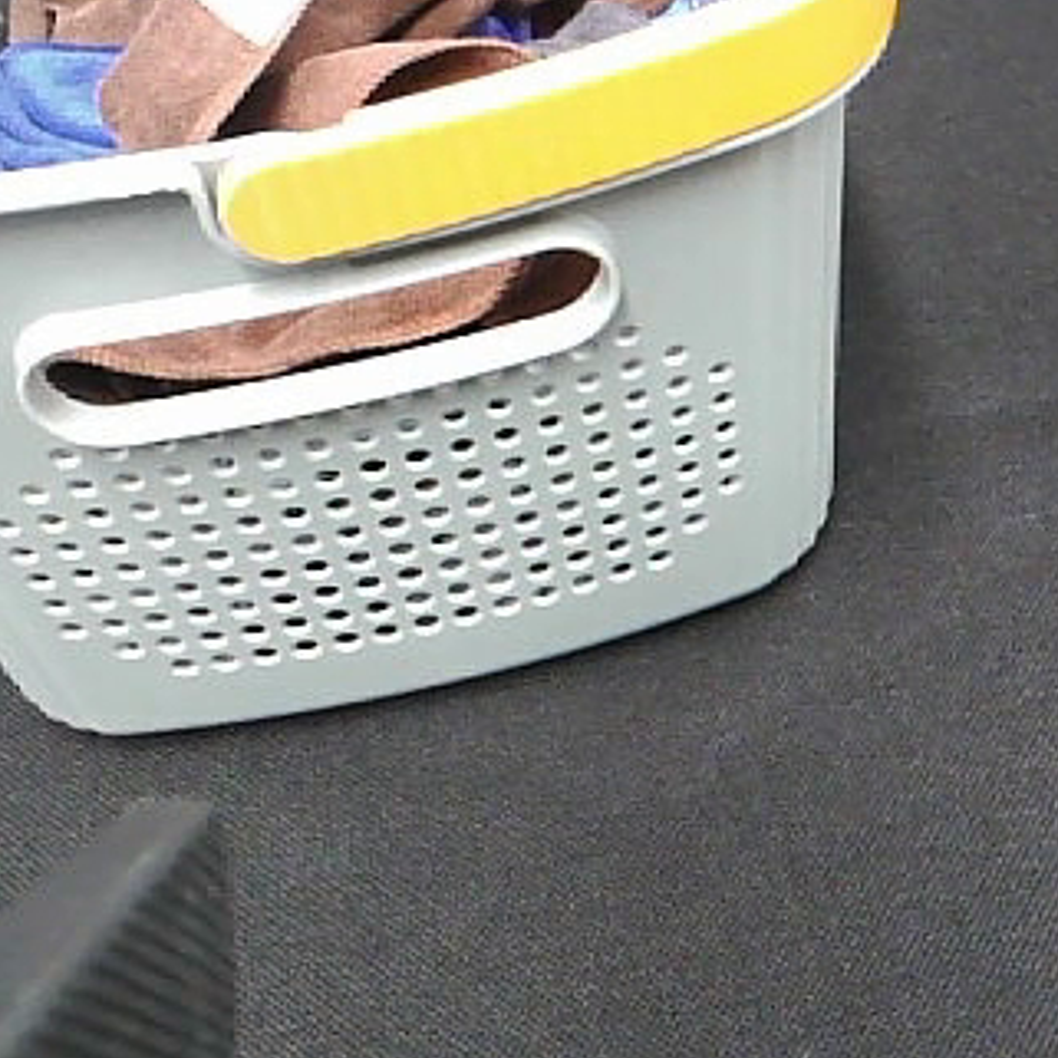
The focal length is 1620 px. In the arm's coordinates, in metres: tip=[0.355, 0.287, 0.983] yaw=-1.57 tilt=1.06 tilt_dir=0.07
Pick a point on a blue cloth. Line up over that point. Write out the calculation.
Blue cloth: pixel (14, 107)
Going straight down, the gripper lands: below the picture
Gap right in the picture ≈ -0.208 m
Gap up in the picture ≈ 0.350 m
Picture right, in the arm's axes = (cos(yaw), sin(yaw)) = (cos(-1.57), sin(-1.57)) = (0.001, -1.000)
Picture up, in the arm's axes = (-sin(yaw), cos(yaw)) = (1.000, 0.001)
Move = gap right × picture right + gap up × picture up = -0.208 × (0.001, -1.000) + 0.350 × (1.000, 0.001) = (0.350, 0.208) m
New position = tip + move = (0.355, 0.287) + (0.350, 0.208) = (0.705, 0.495) m
Distance to move = √(0.350² + 0.208²) = 0.407 m
Lined up to begin with (within 0.02 m)? 0.407 ≥ 0.02, so no
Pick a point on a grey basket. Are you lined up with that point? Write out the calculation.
Grey basket: pixel (430, 472)
Going straight down, the gripper lands: below the picture
Gap right in the picture ≈ -0.066 m
Gap up in the picture ≈ 0.189 m
Picture right, in the arm's axes = (cos(yaw), sin(yaw)) = (cos(-1.57), sin(-1.57)) = (0.001, -1.000)
Picture up, in the arm's axes = (-sin(yaw), cos(yaw)) = (1.000, 0.001)
Move = gap right × picture right + gap up × picture up = -0.066 × (0.001, -1.000) + 0.189 × (1.000, 0.001) = (0.189, 0.066) m
New position = tip + move = (0.355, 0.287) + (0.189, 0.066) = (0.544, 0.353) m
Distance to move = √(0.189² + 0.066²) = 0.200 m
Lined up (within 0.02 m)? 0.200 ≥ 0.02, so no
